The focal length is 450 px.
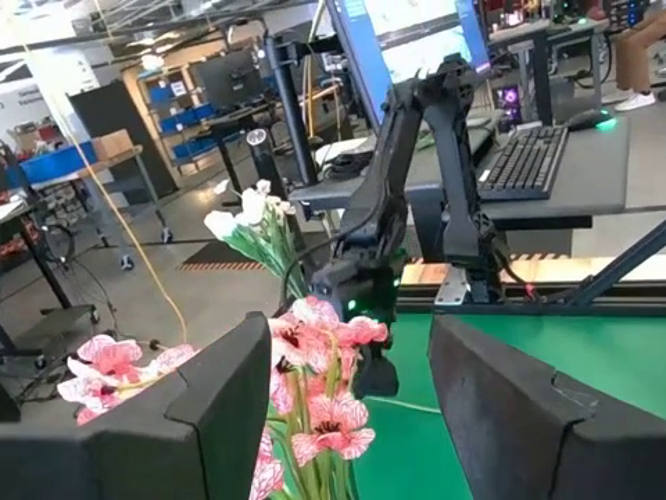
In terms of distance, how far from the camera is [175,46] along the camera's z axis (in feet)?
18.163

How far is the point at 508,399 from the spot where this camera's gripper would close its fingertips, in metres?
0.045

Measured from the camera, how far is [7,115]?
4780 mm

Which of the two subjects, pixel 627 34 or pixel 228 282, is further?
pixel 627 34

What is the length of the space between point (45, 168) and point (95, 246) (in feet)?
4.484

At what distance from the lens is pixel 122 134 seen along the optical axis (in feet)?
13.454

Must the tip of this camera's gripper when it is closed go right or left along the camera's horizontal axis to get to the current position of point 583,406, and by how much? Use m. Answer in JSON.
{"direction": "right", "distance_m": 0.030}

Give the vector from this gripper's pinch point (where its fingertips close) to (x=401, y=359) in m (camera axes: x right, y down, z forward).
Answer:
(0.107, 0.159, 0.632)

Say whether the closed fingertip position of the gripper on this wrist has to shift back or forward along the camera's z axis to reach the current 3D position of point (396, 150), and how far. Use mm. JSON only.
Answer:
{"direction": "forward", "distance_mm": 463}

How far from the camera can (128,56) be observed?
17.853ft

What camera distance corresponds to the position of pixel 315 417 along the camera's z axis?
186 millimetres

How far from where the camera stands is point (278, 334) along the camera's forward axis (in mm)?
193

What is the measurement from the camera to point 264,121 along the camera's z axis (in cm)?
429.9

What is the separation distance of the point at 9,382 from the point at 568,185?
3.295 m

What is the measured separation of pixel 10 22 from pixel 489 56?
5545mm

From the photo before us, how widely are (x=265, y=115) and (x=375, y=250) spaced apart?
4.022 m

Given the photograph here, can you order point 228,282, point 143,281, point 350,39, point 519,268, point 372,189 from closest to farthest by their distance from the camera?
point 372,189
point 519,268
point 350,39
point 228,282
point 143,281

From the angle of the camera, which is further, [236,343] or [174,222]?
[174,222]

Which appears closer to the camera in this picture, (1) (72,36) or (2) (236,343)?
(2) (236,343)

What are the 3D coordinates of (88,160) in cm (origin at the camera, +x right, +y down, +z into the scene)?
(-220.5, -80.4, 392.4)

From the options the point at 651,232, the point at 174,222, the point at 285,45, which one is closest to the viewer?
the point at 651,232

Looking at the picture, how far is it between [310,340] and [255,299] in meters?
2.801

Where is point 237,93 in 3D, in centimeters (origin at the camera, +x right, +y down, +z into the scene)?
(-90.1, -147.1, 420.5)

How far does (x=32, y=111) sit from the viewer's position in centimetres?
491.3

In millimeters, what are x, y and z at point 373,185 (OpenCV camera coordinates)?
(50, -80, 566)

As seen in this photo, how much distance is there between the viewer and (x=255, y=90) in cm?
426.2

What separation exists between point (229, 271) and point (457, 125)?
2.981m
